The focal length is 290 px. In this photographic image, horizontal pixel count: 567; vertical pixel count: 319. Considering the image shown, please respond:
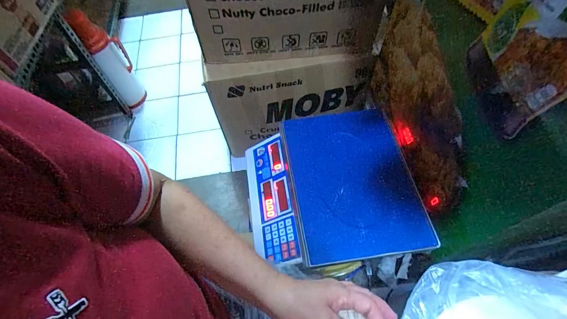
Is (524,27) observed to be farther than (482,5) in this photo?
No

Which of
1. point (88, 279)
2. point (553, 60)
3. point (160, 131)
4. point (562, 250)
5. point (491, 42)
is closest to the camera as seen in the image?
point (88, 279)

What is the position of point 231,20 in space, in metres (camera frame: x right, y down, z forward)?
(-0.116, -0.307, 0.639)

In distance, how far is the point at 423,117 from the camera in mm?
545

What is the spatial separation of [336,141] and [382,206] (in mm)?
156

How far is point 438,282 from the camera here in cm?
38.1

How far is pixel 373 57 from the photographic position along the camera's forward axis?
76.4 cm

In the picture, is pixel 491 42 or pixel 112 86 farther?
pixel 112 86

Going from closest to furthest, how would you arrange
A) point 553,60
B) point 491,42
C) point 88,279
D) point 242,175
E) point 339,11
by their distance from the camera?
point 88,279 < point 553,60 < point 491,42 < point 339,11 < point 242,175

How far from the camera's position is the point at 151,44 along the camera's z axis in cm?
140.5

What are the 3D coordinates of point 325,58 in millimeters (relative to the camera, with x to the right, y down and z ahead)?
(109, -263, 757)

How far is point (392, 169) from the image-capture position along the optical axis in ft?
1.808

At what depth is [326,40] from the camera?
0.723m

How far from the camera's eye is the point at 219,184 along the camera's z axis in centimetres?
101.4

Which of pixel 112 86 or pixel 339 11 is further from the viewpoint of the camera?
pixel 112 86

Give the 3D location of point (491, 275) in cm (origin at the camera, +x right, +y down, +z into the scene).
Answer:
(24.8, 13.8, 34.8)

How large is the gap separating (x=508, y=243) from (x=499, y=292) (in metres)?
0.197

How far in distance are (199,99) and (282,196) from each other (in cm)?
61.9

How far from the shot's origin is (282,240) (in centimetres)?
52.8

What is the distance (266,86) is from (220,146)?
443mm

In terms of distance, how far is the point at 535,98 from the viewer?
0.313 meters

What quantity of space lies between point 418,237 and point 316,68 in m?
0.478

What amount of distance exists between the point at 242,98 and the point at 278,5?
0.255 m
